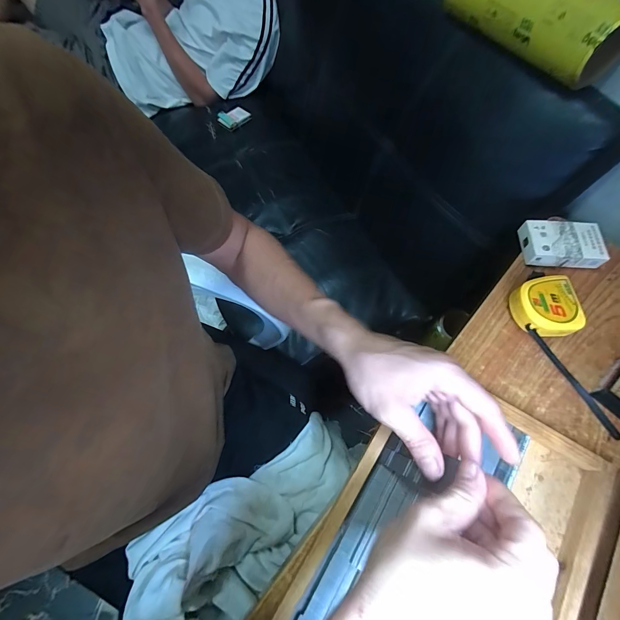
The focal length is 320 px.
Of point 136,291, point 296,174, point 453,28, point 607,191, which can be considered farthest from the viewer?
point 296,174

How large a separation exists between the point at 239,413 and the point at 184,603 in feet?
0.766

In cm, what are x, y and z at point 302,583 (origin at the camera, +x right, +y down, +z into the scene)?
(-0.6, 23.0, 26.7)

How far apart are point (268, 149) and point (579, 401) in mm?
1028

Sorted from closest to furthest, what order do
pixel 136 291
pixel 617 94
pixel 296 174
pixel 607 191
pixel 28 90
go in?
pixel 28 90, pixel 136 291, pixel 617 94, pixel 607 191, pixel 296 174

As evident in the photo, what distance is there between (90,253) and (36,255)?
30 mm

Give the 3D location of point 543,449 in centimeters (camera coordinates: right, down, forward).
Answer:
(23.7, 14.2, 32.1)

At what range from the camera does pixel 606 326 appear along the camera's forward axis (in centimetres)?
37.9

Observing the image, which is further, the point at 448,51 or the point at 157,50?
the point at 157,50

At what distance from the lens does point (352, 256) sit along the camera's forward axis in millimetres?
857

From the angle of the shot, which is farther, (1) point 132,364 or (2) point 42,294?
(1) point 132,364

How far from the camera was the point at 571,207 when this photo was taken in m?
0.577

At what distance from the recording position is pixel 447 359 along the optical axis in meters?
0.252

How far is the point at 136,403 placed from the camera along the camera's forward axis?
27.3 centimetres

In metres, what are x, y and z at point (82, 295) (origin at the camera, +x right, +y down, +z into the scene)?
(-0.150, -0.009, 0.210)

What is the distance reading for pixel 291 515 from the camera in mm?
458

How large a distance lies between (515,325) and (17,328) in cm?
45.8

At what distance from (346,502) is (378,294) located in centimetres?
61.0

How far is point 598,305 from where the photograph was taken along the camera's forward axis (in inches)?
15.35

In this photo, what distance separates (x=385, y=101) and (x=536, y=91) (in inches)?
16.64

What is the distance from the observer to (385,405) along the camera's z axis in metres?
0.254

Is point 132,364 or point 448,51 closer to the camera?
point 132,364

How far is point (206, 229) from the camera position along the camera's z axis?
13.13 inches
